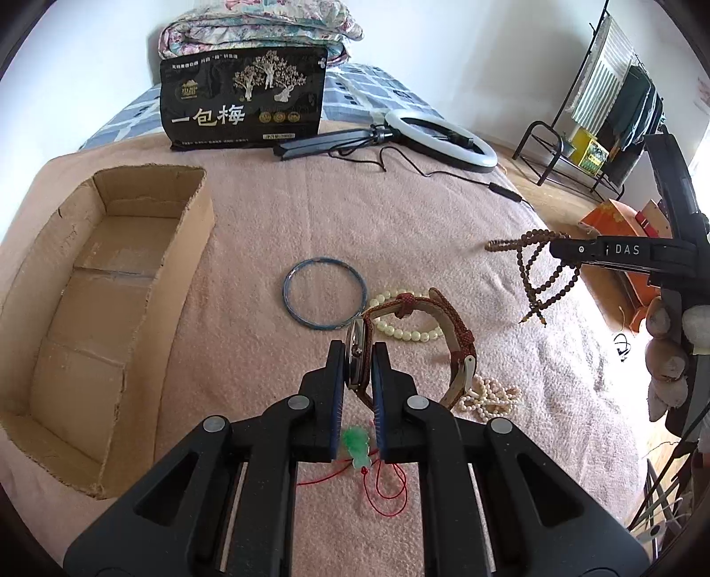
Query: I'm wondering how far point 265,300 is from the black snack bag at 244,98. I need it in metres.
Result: Roughly 0.280 metres in a straight line.
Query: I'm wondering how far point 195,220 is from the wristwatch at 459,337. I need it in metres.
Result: Roughly 0.197 metres in a straight line.
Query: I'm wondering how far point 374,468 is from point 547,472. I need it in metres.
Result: Roughly 0.136 metres in a straight line.
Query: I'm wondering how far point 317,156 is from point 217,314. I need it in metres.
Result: Roughly 0.263 metres in a straight line.
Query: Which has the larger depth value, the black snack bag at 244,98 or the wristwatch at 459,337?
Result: The black snack bag.
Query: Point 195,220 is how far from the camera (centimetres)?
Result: 18.3 centimetres.
